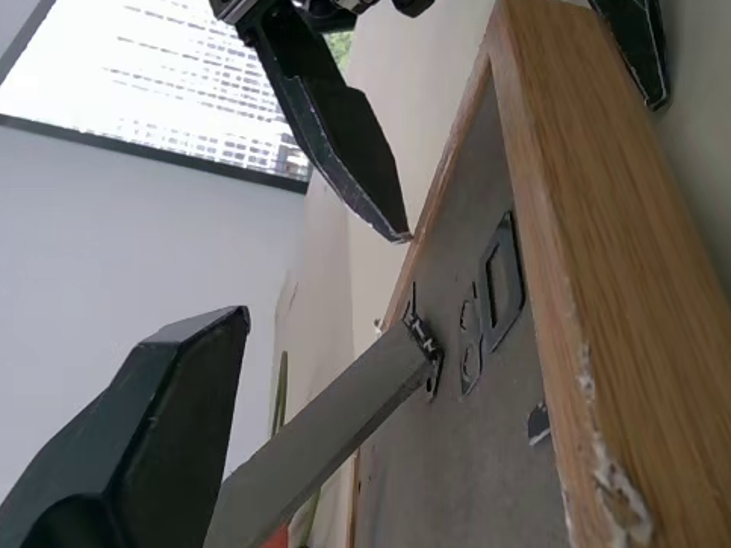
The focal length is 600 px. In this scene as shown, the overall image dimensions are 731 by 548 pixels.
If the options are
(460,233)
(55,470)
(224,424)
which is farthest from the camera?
(460,233)

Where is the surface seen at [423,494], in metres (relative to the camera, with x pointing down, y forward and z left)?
(0.056, 0.150, -0.015)

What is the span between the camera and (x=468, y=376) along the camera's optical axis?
0.436 ft

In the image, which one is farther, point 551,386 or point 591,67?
point 591,67

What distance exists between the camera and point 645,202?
0.09 metres

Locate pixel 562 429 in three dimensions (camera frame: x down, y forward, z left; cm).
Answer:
(2.0, 7.5, -2.5)

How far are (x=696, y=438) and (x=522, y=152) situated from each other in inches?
2.14

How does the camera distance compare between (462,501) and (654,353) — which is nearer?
(654,353)

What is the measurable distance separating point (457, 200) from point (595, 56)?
0.05m

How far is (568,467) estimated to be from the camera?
7.2cm

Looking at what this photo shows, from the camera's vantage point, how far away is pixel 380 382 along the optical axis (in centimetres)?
17.4

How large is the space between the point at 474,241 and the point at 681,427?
0.08 meters

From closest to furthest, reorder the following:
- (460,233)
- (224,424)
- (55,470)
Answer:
(55,470), (224,424), (460,233)

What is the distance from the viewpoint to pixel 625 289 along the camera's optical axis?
80 mm

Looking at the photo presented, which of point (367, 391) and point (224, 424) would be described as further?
point (367, 391)

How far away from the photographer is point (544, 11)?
124mm

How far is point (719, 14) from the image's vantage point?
105 millimetres

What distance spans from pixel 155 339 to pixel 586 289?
6.0 cm

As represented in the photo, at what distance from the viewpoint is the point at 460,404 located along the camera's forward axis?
0.444 ft

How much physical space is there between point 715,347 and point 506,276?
0.04m

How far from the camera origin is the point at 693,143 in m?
0.11

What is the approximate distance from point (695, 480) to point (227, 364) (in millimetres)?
66

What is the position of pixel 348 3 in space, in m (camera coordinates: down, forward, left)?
(-0.080, 0.180, 0.005)
